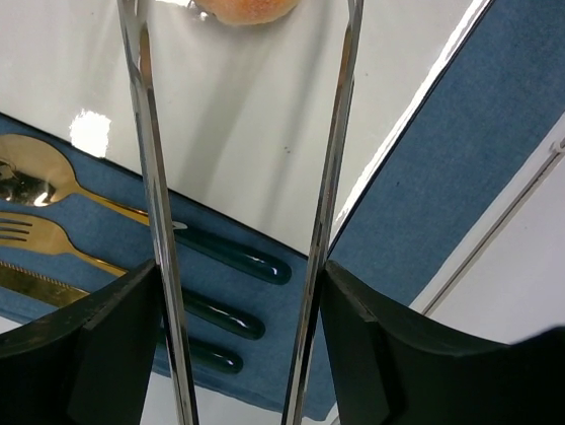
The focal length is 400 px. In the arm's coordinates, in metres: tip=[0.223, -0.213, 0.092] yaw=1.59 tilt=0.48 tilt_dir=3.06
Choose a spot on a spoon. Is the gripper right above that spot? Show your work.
Spoon: at (11, 172)
Going straight down, the gripper lands at: (236, 198)
Error right in the picture ≈ -0.120 m
Error up in the picture ≈ 0.018 m
Picture right, in the arm's axes = (cos(yaw), sin(yaw)) = (cos(1.59), sin(1.59)) = (-0.019, 1.000)
Picture up, in the arm's axes = (-sin(yaw), cos(yaw)) = (-1.000, -0.019)
Move = error right × picture right + error up × picture up = -0.120 × (-0.019, 1.000) + 0.018 × (-1.000, -0.019) = (-0.016, -0.120) m
Goal = tip + move = (0.223, -0.213) + (-0.016, -0.120) = (0.207, -0.333) m
Length of the move = √((-0.016)² + (-0.120)²) = 0.121 m
Lined up (within 0.02 m)? 0.121 ≥ 0.02, so no
